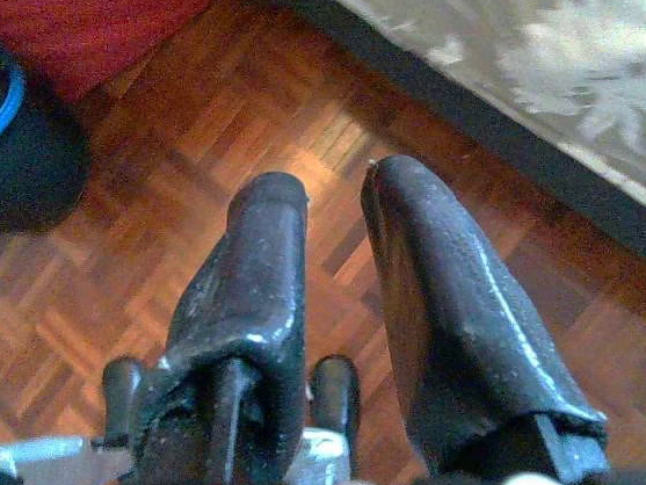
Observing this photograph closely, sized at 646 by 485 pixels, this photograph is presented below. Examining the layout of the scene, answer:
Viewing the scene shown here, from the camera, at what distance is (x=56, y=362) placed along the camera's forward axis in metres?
0.771

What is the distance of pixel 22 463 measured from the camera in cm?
35.0

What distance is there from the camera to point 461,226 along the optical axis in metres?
0.068

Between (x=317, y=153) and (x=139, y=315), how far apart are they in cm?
37.4

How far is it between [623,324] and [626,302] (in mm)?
31

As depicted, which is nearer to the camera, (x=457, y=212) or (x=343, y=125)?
(x=457, y=212)

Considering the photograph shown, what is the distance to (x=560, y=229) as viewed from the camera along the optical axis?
0.639 metres

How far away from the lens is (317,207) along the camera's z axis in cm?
69.7

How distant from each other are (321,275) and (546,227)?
1.074 ft

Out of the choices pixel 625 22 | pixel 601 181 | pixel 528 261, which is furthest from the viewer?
pixel 528 261

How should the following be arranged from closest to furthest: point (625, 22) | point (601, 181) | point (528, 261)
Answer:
point (625, 22) → point (601, 181) → point (528, 261)

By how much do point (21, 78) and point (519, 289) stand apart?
68.7 centimetres

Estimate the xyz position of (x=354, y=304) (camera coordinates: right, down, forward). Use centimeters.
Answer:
(4.7, 9.1, 68.0)

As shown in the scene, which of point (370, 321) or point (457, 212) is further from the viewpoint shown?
point (370, 321)

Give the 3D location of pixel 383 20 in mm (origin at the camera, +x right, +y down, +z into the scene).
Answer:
(63, -231, 476)

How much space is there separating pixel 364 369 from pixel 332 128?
0.360m

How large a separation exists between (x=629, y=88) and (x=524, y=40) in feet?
0.282

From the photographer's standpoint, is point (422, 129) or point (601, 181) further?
point (422, 129)

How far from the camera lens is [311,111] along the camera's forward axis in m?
0.699

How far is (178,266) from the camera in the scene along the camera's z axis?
726 millimetres

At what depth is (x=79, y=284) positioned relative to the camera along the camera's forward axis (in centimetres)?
76.3

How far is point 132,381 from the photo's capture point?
0.668 m

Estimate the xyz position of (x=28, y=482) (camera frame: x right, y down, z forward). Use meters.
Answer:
(-0.214, 0.174, 0.345)
